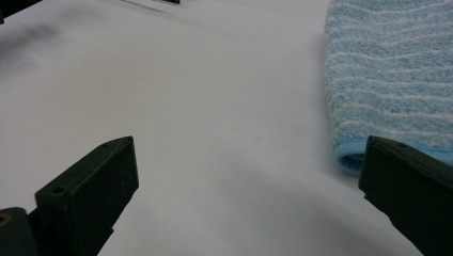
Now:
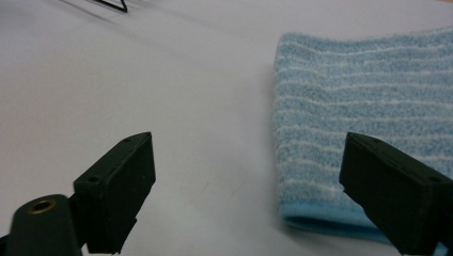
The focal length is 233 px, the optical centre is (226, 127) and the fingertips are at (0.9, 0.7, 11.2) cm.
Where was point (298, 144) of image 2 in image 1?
[353, 91]
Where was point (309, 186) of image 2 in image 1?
[366, 126]
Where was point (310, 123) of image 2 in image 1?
[365, 74]
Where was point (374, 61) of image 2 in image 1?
[440, 13]
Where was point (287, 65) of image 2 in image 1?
[339, 25]
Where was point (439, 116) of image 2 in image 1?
out of view
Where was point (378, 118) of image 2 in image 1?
[447, 67]
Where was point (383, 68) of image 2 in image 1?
[451, 18]
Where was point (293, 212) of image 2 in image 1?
[350, 150]
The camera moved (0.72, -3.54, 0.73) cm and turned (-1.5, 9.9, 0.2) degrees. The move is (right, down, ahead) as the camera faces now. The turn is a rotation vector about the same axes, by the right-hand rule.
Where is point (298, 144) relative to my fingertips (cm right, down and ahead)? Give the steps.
Same point in image 1: (353, 91)
Lens distortion: small
Without the rotation = (353, 91) rotated by (1.5, -9.9, -0.2) degrees = (305, 87)
Parallax in y = 87 - 144 = -57 px
Pixels from centre = 87 - 127 = -40 px
Depth = (focal length * move down - pixels from centre * move ahead) / parallax = (233 * (-3.54) - (-40) * 0.73) / (-57) = (-824.82 - (-29.2)) / (-57) = -795.62 / (-57) = 14.0 cm
Right of the camera = (x - centre x) * depth / focal length = (298 - 226) * 14.0 / 233 = 4.3 cm
Down from the camera = (y - centre y) * depth / focal length = (144 - 127) * 14.0 / 233 = 1.0 cm
From the fingertips = (right, down, depth) - fingertips = (4.3, 1.0, 14.0) - (0.9, 0.7, 11.2) = (3.4, 0.3, 2.8) cm
Is that point where the fingertips would close? no
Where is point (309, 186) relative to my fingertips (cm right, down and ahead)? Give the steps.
Same point in image 1: (366, 126)
Lens distortion: small
Without the rotation = (366, 126) rotated by (1.5, -9.9, -0.2) degrees = (316, 120)
Parallax in y = 120 - 186 = -66 px
Pixels from centre = 120 - 127 = -7 px
Depth = (focal length * move down - pixels from centre * move ahead) / parallax = (233 * (-3.54) - (-7) * 0.73) / (-66) = (-824.82 - (-5.11)) / (-66) = -819.71 / (-66) = 12.4 cm
Right of the camera = (x - centre x) * depth / focal length = (309 - 226) * 12.4 / 233 = 4.4 cm
Down from the camera = (y - centre y) * depth / focal length = (186 - 127) * 12.4 / 233 = 3.1 cm
From the fingertips = (right, down, depth) - fingertips = (4.4, 3.1, 12.4) - (0.9, 0.7, 11.2) = (3.5, 2.4, 1.2) cm
Is that point where the fingertips would close? no
